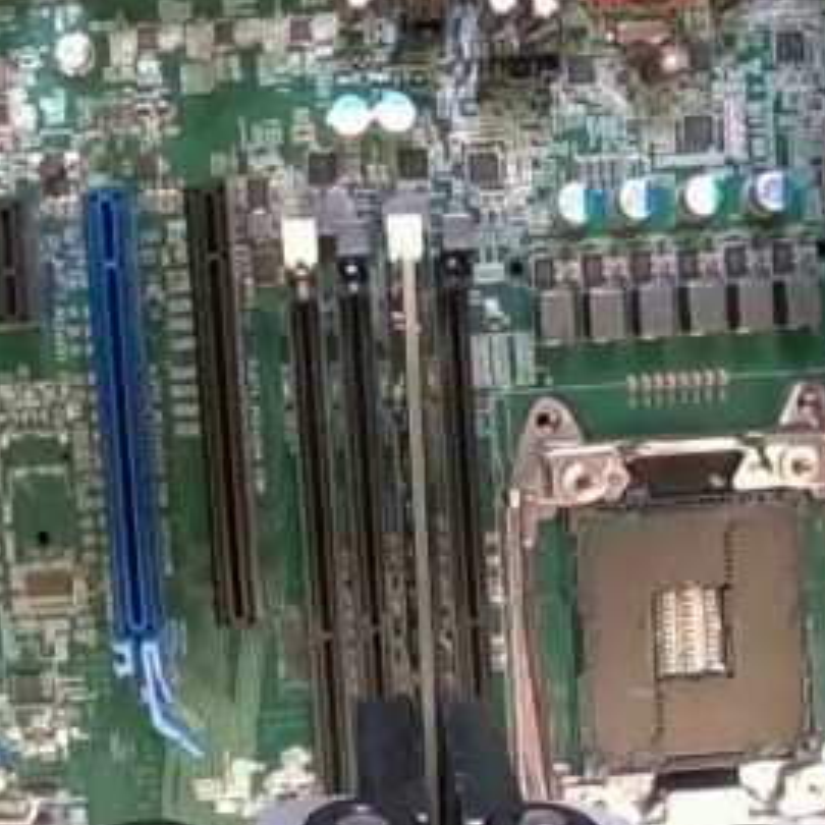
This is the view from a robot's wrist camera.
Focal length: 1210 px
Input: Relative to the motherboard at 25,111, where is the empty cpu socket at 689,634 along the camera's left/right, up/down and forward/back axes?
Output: 14.1 centimetres to the right, 11.1 centimetres down, 0.8 centimetres forward
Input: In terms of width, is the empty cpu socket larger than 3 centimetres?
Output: yes
